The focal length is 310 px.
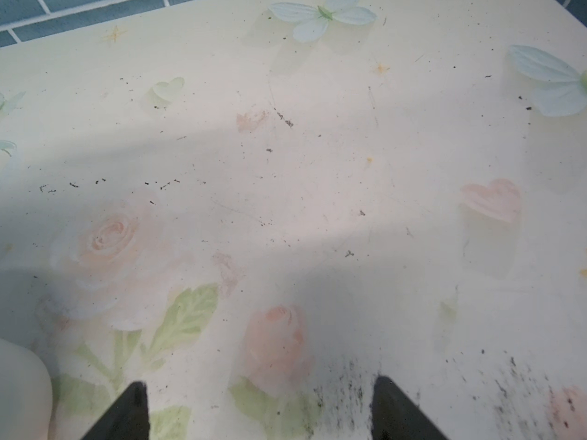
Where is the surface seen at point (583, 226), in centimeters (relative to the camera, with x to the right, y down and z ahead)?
(18.6, 0.3, 23.2)

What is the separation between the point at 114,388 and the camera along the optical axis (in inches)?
7.27

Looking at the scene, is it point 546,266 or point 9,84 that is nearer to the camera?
point 546,266

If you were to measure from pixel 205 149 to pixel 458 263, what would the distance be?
20.9 cm

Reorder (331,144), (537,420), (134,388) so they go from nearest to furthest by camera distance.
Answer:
(134,388) < (537,420) < (331,144)

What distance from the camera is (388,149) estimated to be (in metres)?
0.267

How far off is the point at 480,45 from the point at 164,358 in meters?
0.375

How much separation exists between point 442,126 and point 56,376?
33.5 cm

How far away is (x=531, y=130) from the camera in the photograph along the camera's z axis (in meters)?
0.272

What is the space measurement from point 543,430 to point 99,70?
0.465 metres

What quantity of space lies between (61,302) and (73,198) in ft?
0.295

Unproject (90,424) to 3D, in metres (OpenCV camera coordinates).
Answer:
(-0.122, 0.115, 0.175)

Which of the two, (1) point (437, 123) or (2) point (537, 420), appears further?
(1) point (437, 123)

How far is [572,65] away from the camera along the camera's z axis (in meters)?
0.304

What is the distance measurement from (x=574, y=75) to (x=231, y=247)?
1.044 feet

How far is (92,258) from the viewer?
0.225m

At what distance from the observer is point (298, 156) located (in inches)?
10.47

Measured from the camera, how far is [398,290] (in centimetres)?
21.3

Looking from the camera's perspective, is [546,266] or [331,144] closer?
[546,266]

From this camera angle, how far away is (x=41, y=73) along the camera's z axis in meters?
0.337

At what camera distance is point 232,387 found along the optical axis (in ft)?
0.610

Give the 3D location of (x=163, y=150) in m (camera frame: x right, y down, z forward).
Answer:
(-0.121, -0.059, 0.274)

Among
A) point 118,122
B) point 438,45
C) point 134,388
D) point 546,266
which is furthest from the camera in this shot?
point 438,45
